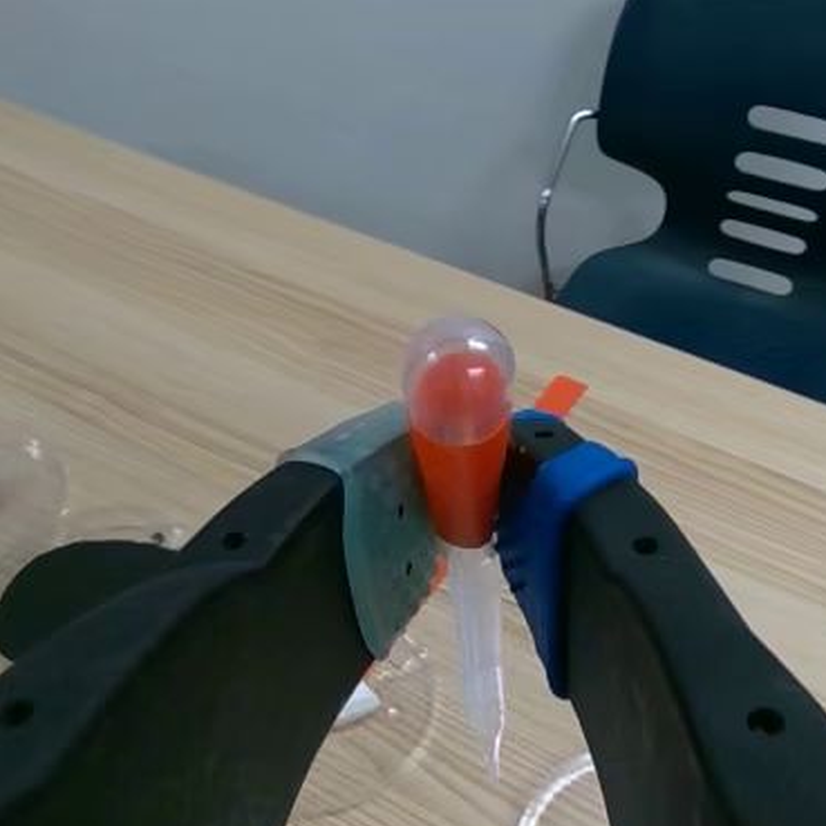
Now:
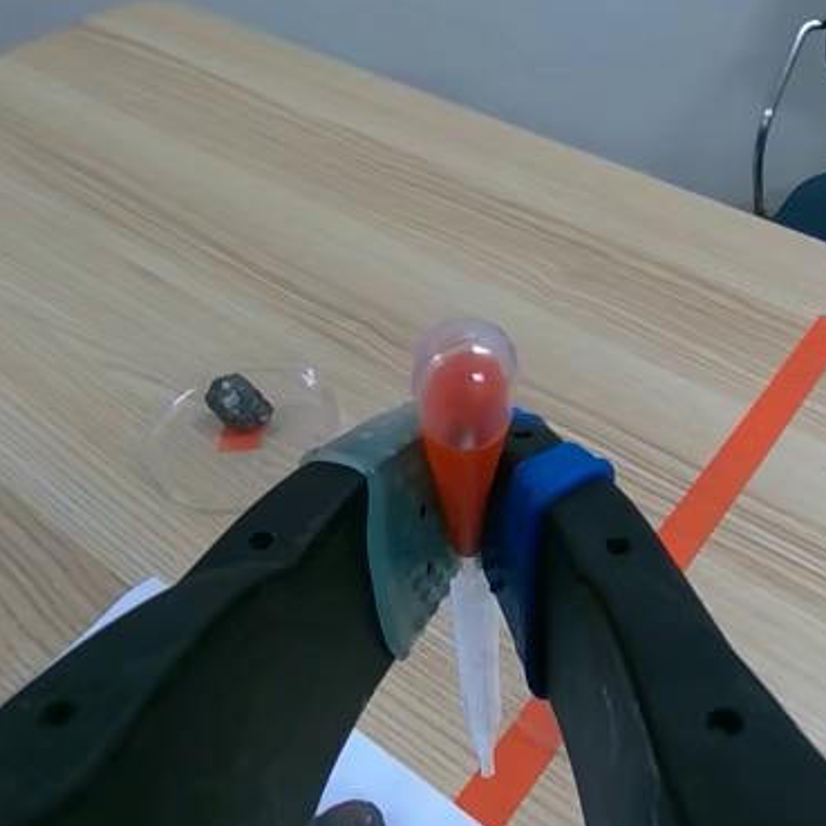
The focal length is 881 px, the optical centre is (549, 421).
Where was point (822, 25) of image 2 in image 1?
[592, 115]
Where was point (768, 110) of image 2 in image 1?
[547, 191]
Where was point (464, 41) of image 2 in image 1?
[254, 121]
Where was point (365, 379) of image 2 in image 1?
[99, 450]
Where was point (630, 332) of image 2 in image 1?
[375, 397]
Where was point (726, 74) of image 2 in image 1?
[512, 158]
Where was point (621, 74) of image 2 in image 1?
[412, 156]
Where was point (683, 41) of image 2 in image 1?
[470, 126]
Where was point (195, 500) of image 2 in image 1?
out of view
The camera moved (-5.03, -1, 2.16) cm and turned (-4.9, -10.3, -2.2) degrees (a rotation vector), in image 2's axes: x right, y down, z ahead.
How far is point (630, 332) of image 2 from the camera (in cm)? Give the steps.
In image 1: (375, 397)
Lens distortion: small
With the camera's turn undone = (375, 397) rotated by (4.9, 10.3, 2.2) degrees = (538, 319)
Disparity in x = 538 - 630 = -92 px
Pixels from centre = 538 - 549 = -11 px
Depth = (focal length * move right - pixels from centre * move ahead) / disparity = (881 * (-5.03) - (-11) * 2.16) / (-92) = (-4431.43 - (-23.76)) / (-92) = -4407.67 / (-92) = 47.9 cm
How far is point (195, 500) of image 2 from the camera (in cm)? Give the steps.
In image 1: out of view, so can't triangulate
Depth by eye ≈ 40.0 cm
